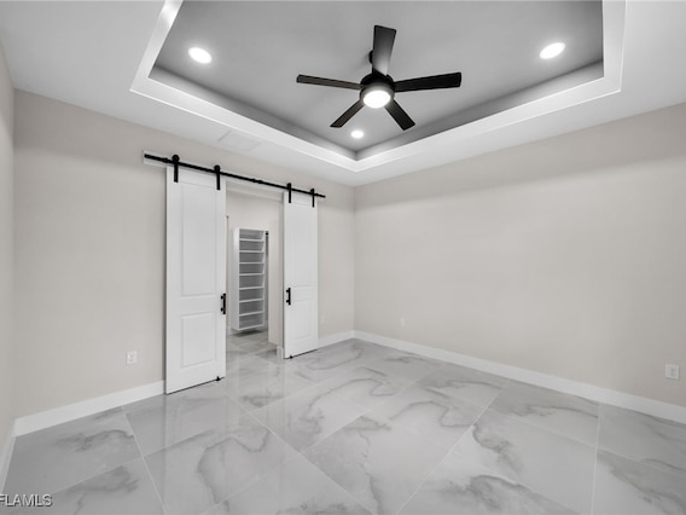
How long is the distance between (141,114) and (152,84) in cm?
41

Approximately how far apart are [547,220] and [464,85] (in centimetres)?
174

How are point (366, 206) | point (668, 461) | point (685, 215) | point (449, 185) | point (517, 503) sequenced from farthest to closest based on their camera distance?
point (366, 206), point (449, 185), point (685, 215), point (668, 461), point (517, 503)

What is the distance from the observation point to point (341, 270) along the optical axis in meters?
5.19

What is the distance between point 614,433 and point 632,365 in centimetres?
77

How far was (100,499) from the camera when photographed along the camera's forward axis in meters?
1.77

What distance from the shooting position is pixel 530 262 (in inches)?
131

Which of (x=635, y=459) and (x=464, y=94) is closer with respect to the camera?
(x=635, y=459)

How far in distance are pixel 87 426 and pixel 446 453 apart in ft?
9.63

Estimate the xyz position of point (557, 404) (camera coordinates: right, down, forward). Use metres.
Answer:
(2.13, 1.45, 2.80)

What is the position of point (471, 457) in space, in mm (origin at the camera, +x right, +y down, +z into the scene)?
(929, 1435, 2058)

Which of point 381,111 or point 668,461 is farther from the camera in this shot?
point 381,111

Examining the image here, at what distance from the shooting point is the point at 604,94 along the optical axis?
94.4 inches

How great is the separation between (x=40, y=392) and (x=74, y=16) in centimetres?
280

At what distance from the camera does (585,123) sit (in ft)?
9.45

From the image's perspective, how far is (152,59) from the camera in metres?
2.26

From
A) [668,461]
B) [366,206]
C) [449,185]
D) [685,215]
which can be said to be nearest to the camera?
[668,461]

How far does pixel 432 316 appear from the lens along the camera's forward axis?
13.9 ft

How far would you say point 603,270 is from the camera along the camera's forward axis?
2.84m

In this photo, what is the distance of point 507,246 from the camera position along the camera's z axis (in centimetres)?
351

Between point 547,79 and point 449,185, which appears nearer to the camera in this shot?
point 547,79

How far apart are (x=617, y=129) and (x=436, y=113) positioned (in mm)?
1808

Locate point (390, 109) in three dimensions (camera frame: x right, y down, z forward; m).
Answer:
(0.42, -1.29, 2.54)
